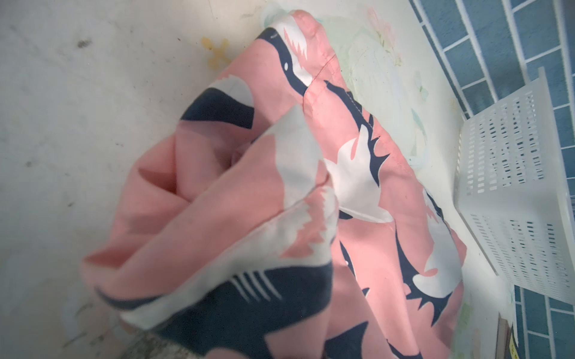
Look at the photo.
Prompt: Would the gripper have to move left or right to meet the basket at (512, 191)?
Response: right

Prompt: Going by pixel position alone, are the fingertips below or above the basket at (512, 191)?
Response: below

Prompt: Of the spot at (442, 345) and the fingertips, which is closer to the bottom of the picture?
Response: the spot at (442, 345)

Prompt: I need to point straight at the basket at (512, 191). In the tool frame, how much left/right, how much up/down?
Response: 0.301 m to the right; 0.033 m down

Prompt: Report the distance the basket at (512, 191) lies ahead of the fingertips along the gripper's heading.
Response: 0.170 m

